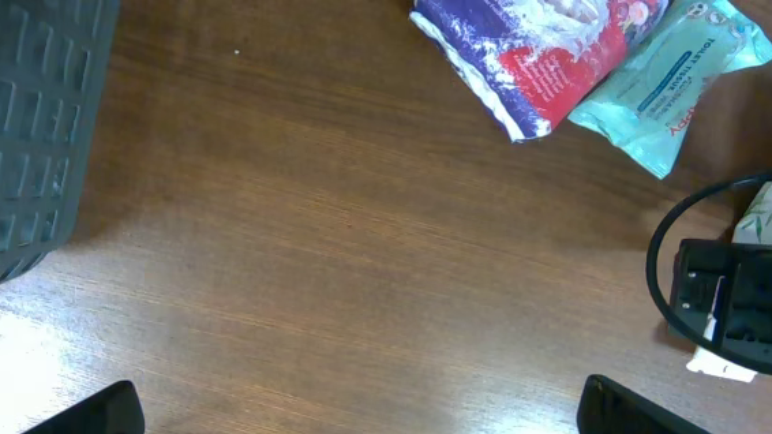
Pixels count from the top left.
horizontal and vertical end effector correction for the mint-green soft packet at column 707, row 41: 9 in to the right, 3 in up
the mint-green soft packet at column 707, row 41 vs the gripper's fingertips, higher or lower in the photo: higher
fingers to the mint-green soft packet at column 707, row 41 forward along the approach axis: 11 in
